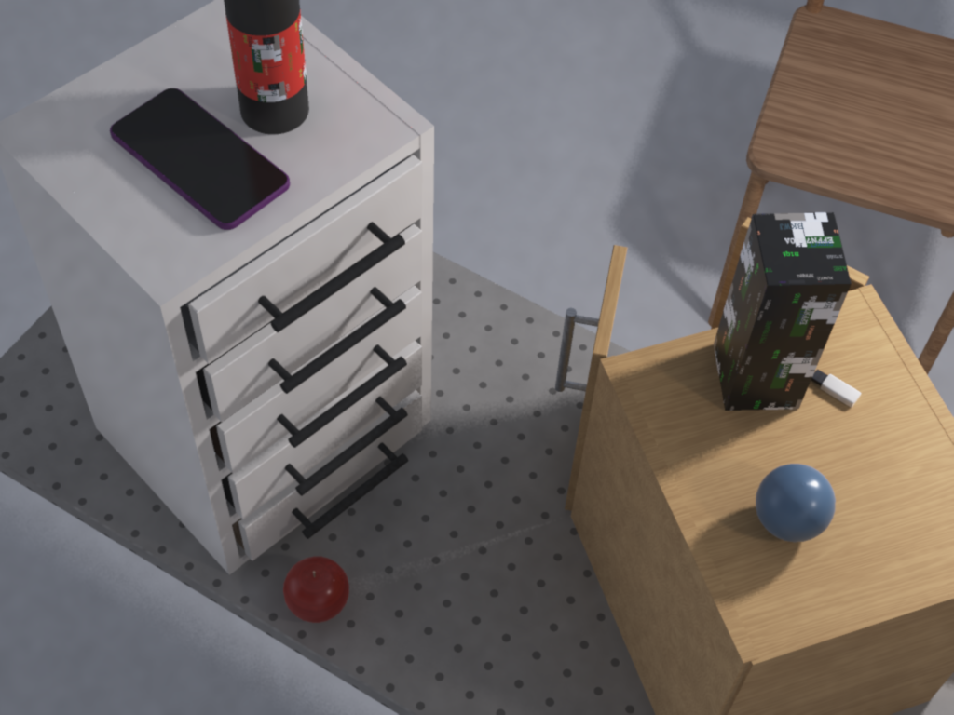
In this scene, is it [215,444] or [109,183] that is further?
[215,444]

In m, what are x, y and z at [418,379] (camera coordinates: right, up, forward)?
(-0.062, -0.023, 1.535)

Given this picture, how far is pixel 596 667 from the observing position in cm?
149.7

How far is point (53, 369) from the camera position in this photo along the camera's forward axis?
1.68m

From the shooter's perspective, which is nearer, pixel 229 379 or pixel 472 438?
pixel 229 379

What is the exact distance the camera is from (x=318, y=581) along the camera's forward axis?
147.3 centimetres

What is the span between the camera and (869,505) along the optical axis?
1257 millimetres

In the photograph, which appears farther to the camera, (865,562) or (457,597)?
(457,597)

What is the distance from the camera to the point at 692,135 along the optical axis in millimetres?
2969

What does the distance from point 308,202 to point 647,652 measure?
1.910 ft

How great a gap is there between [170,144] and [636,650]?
694 millimetres

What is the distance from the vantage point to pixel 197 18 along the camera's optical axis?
1.31m

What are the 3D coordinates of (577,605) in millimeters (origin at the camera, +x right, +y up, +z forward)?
(108, -267, 1536)

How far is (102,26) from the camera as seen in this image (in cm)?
308.9

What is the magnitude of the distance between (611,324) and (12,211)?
5.879 ft

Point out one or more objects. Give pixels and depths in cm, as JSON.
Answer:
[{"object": "ball", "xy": [795, 503], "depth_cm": 118.6}, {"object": "box", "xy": [780, 310], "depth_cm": 117.7}]

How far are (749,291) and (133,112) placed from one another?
550 mm

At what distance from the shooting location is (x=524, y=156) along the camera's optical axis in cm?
292.0
